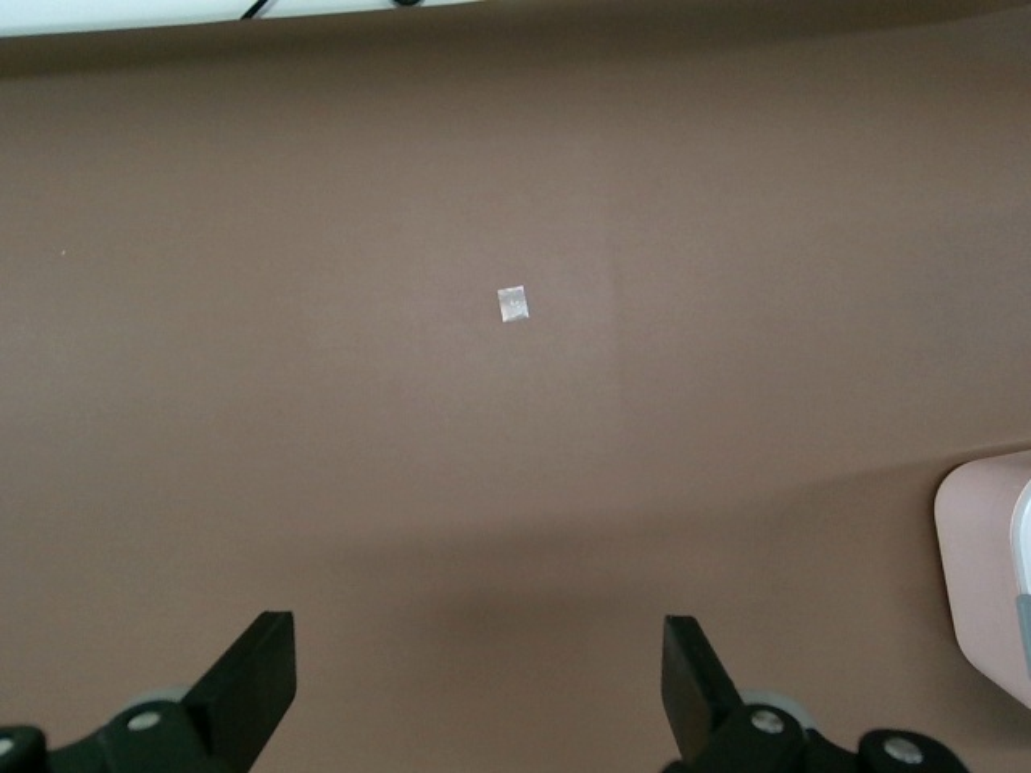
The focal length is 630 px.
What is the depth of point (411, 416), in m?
0.527
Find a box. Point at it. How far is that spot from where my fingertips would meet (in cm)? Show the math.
Where the fingertips would meet: pixel (481, 629), depth ≈ 16.4 cm
Box: pixel (980, 562), depth ≈ 46.8 cm
Forward = object depth - fingertip depth = 46.8 - 16.4 = 30.4 cm
Right of the fingertips ≈ 35.8 cm
Down from the fingertips ≈ 6.6 cm
Total distance = √(forward² + right² + down²) = √(30.4² + 35.8² + 6.6²) = 47.4 cm
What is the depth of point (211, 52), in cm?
51.5
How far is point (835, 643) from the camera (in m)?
0.530
